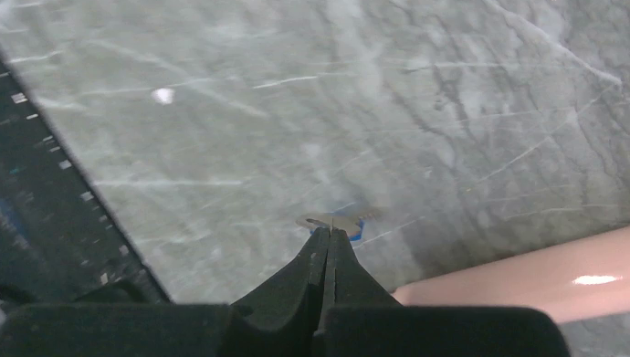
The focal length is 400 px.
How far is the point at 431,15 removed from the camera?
16.4cm

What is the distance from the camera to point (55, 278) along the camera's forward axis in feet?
0.878

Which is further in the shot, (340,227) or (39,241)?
(39,241)

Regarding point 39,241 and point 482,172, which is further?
point 39,241

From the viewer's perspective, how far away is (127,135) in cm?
22.1

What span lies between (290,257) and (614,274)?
6.09 inches

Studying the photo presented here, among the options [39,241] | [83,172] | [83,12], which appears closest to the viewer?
[83,12]

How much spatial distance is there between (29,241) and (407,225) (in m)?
0.235

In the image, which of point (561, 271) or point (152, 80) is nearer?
point (561, 271)

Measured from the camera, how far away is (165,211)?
233 millimetres

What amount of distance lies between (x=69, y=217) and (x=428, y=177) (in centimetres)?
21.3

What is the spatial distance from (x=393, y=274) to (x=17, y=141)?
226 millimetres

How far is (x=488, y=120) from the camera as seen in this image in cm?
17.3

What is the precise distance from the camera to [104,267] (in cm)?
25.7

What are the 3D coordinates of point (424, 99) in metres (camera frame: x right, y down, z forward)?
(0.050, -0.036, 0.177)

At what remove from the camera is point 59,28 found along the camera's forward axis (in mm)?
209

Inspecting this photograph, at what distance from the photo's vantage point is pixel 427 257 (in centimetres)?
20.3

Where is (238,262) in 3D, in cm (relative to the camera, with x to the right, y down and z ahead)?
(-4.4, 4.9, 23.3)

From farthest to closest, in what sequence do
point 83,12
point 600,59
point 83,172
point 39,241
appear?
1. point 39,241
2. point 83,172
3. point 83,12
4. point 600,59

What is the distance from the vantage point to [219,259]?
236 millimetres

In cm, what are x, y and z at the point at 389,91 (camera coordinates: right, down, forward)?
(3.4, -4.0, 18.0)
